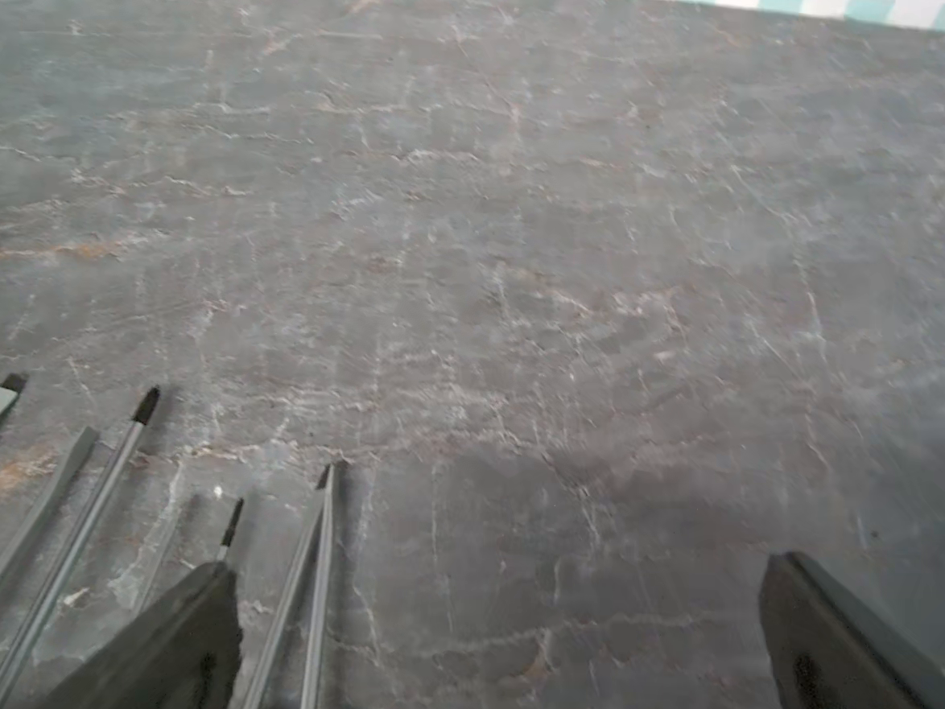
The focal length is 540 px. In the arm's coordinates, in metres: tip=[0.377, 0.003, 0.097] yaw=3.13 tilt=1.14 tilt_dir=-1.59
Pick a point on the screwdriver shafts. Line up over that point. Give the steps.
Screwdriver shafts: pixel (73, 556)
Spot straight below the gripper: (511, 672)
Error right in the picture: about -0.138 m
Error up in the picture: about 0.026 m
Picture right, in the arm's axes = (cos(yaw), sin(yaw)) = (cos(3.13), sin(3.13)) = (-1.000, 0.012)
Picture up, in the arm's axes = (-sin(yaw), cos(yaw)) = (-0.012, -1.000)
Move = error right * picture right + error up * picture up = -0.138 * (-1.000, 0.012) + 0.026 * (-0.012, -1.000) = (0.138, -0.028) m
Target = tip + move = (0.377, 0.003) + (0.138, -0.028) = (0.515, -0.025) m
Length of the move = sqrt(0.138^2 + (-0.028)^2) = 0.141 m
Lined up already (within 0.02 m)? 0.141 >= 0.02, so no
